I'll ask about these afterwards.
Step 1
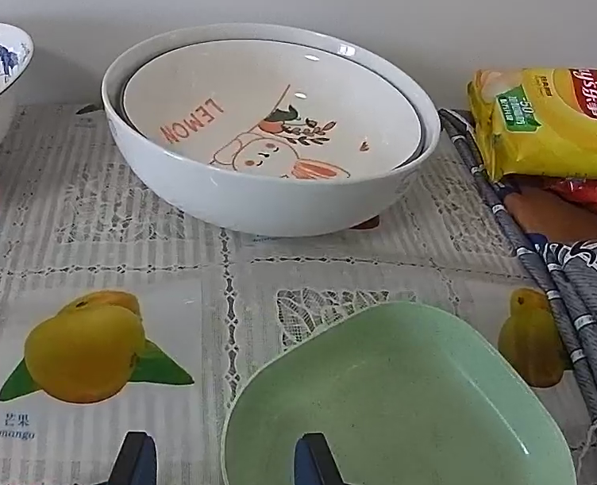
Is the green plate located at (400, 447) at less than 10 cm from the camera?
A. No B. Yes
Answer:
A.
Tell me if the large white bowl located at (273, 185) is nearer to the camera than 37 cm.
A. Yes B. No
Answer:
A.
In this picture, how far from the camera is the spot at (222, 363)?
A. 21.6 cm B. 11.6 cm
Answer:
A.
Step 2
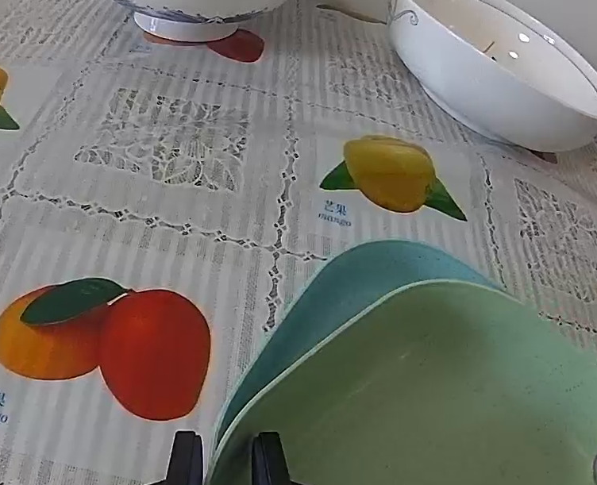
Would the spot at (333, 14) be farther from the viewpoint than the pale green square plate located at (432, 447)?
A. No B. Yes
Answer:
B.
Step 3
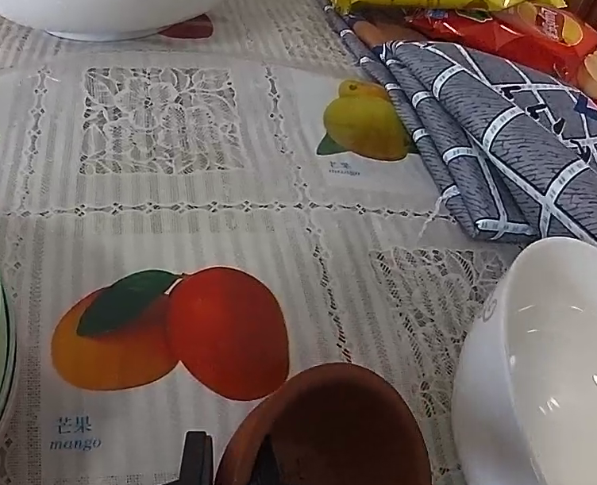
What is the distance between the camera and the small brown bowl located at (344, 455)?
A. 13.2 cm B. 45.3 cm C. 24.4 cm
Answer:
A.
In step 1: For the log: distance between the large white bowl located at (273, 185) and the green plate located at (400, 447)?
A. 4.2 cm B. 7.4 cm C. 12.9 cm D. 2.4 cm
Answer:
C.
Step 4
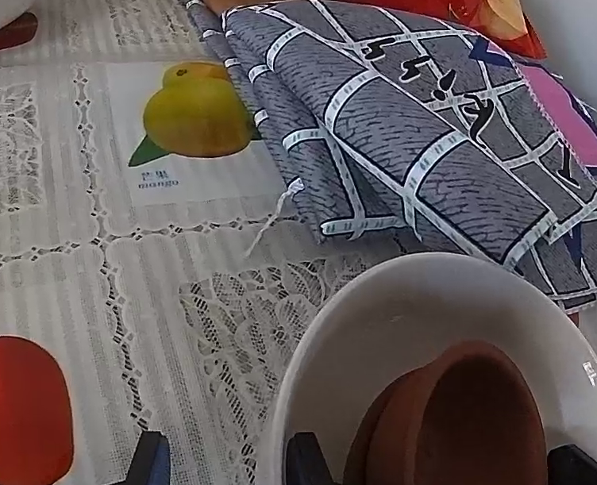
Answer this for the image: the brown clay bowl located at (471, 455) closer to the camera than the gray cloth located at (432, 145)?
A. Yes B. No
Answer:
A.
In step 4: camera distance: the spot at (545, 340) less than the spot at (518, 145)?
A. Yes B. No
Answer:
A.
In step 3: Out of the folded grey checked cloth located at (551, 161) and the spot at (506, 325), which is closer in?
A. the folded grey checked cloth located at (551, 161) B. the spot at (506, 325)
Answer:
B.
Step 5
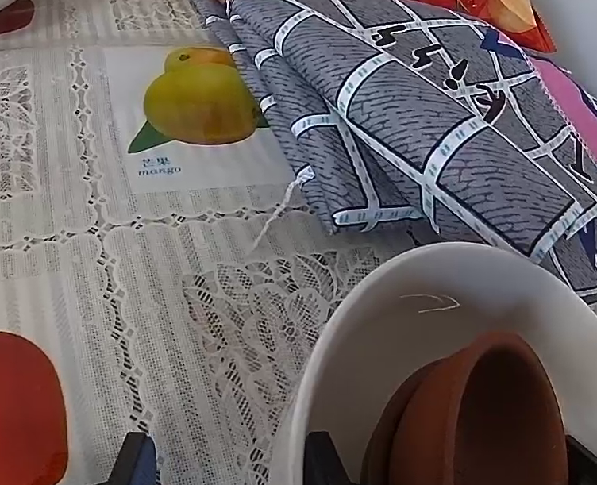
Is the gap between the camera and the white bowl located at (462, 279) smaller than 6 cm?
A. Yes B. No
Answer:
B.
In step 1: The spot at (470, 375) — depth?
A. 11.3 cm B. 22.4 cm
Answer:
B.
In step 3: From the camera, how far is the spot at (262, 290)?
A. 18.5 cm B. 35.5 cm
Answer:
A.
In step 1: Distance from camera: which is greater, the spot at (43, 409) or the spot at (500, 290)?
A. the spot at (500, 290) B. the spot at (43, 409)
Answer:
A.
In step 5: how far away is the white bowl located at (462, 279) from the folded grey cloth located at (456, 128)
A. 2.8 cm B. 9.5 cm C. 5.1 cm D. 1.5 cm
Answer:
C.
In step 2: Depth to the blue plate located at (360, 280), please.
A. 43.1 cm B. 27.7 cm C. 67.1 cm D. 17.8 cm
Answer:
D.
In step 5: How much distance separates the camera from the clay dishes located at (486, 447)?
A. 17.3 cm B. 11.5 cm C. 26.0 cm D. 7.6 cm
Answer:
B.
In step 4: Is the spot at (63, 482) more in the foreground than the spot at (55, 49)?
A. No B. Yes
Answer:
B.
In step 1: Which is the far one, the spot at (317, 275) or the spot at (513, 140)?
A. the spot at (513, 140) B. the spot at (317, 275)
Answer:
A.
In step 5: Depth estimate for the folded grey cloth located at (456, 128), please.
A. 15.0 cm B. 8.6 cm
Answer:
A.
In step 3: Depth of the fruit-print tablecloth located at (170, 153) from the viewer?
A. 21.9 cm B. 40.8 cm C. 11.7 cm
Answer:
A.
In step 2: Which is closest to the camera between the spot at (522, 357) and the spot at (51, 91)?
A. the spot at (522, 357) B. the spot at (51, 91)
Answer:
A.
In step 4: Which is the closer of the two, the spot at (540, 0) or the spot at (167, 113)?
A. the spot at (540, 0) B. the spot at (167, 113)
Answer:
B.
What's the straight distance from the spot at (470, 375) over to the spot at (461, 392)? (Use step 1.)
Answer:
1.1 cm
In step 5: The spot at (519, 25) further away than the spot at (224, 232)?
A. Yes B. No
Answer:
A.
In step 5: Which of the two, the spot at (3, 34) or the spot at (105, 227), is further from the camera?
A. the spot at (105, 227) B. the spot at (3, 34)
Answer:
B.
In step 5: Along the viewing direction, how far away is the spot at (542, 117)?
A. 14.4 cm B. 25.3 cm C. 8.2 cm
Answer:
B.
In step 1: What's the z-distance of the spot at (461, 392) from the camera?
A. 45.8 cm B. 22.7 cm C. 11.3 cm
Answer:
B.
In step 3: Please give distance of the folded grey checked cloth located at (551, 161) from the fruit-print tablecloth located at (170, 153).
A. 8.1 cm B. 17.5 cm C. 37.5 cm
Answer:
B.
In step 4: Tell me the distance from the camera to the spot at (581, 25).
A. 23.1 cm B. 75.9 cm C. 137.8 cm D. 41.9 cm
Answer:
D.
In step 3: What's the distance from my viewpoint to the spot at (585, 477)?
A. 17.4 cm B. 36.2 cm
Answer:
A.
